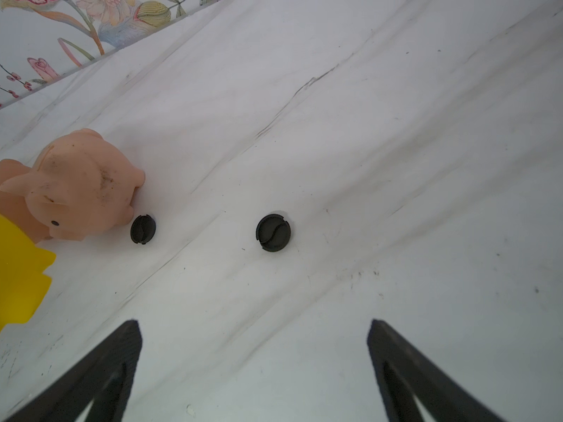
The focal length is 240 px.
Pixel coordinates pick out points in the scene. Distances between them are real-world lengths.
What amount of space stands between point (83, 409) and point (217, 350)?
0.599 ft

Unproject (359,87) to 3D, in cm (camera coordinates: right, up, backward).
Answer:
(8.4, 12.7, -26.8)

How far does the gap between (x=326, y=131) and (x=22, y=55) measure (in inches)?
26.17

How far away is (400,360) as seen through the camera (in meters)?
0.084

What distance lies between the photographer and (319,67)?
28.9 cm

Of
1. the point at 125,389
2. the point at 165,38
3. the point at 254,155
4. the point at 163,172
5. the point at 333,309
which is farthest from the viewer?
the point at 165,38

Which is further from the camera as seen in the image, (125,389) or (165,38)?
(165,38)

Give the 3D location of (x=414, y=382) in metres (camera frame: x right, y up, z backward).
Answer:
(0.039, -0.048, -0.078)

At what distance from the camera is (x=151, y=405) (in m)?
0.229

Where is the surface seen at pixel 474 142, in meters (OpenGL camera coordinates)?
(0.166, 0.057, -0.228)

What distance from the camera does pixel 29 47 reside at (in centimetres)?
41.7

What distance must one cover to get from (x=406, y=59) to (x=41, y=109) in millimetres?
655

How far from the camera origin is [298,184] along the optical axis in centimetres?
25.6

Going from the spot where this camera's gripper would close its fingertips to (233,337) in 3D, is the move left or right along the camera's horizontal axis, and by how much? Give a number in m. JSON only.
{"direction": "left", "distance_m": 0.036}

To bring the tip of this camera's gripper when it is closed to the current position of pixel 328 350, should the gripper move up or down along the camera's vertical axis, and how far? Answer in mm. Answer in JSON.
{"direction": "down", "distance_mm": 62}

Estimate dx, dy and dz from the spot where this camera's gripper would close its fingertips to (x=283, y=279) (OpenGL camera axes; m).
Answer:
(0.012, -0.014, -0.137)

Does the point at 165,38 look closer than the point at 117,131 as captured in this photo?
No

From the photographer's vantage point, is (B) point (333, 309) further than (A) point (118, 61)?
No

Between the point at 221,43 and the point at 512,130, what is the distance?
356 mm

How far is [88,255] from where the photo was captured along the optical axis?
0.299 meters

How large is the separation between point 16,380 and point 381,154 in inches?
20.17

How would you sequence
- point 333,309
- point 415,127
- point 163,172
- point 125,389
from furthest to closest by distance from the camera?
point 163,172
point 415,127
point 333,309
point 125,389

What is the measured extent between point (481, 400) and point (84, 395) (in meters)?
0.236

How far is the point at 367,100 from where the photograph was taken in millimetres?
262

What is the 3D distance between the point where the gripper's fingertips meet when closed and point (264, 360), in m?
0.146

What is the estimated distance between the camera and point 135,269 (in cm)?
27.5

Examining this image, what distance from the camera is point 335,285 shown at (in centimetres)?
22.2
